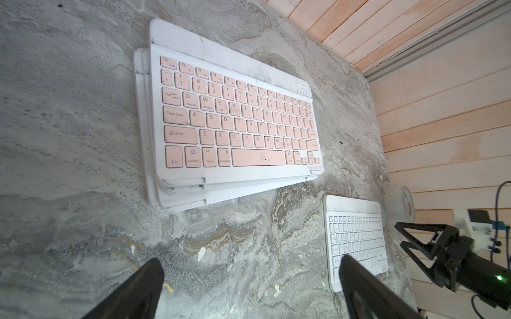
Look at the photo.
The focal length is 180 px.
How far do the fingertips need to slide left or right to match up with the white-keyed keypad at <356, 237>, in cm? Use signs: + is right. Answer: 21.2
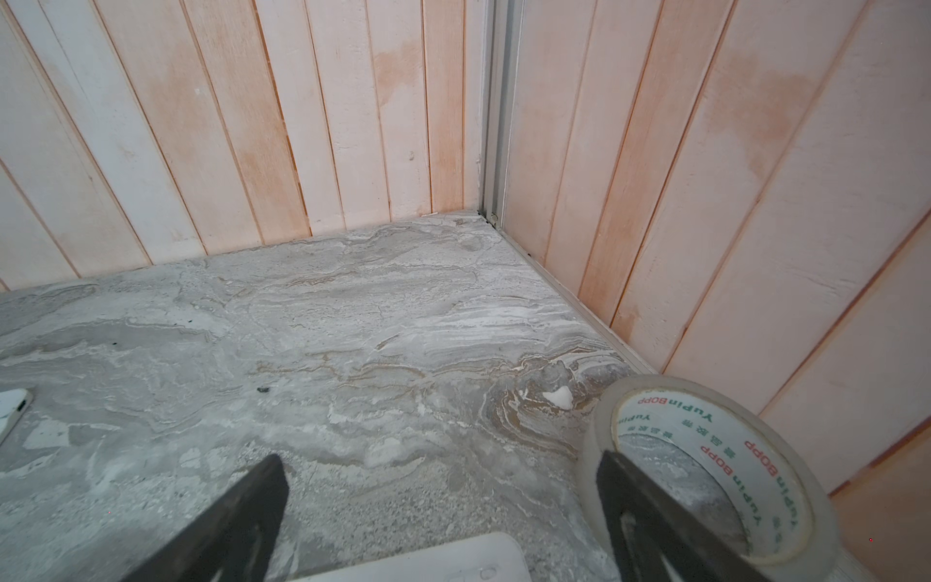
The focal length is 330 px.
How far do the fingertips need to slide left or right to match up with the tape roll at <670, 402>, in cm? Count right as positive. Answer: 14.0
